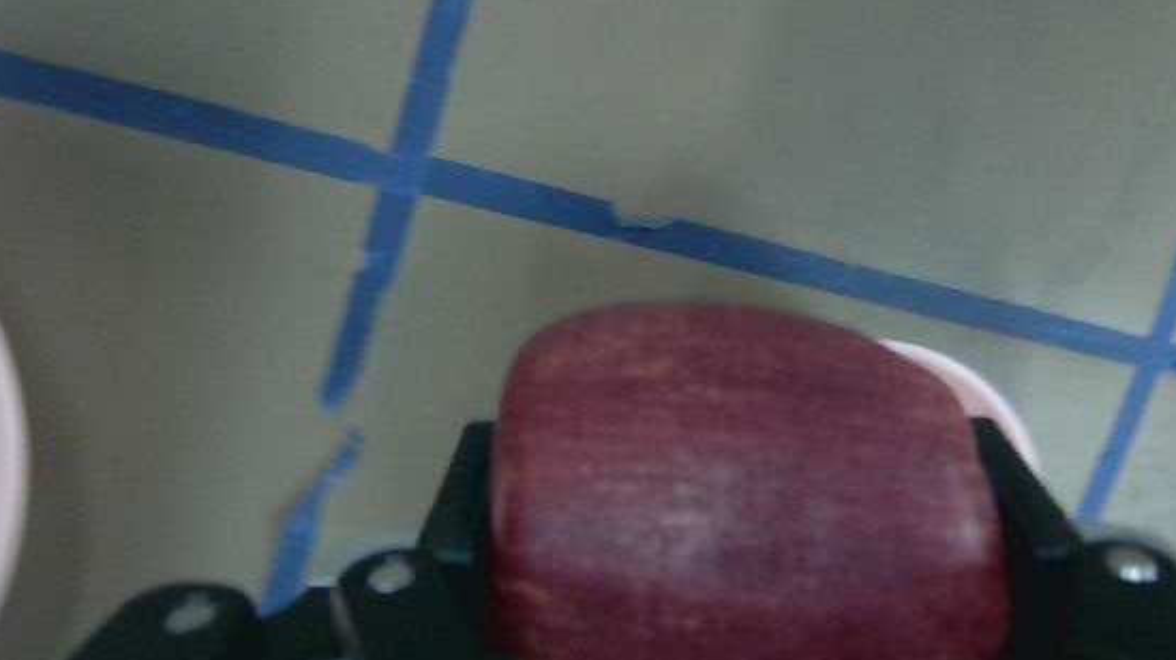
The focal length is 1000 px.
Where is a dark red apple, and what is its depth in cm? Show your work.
Position in the image: (746, 534)
Opposite edges: (493, 523), (997, 523)
Apparent span = 997 − 493 = 504 px
True span ≈ 6.3 cm
Distance from the camera = focal length × true span / apparent span = 1000 × 6.3 / 504 = 12.5 cm
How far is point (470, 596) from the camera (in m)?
0.117
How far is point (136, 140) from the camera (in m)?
0.228
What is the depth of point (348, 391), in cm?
25.4
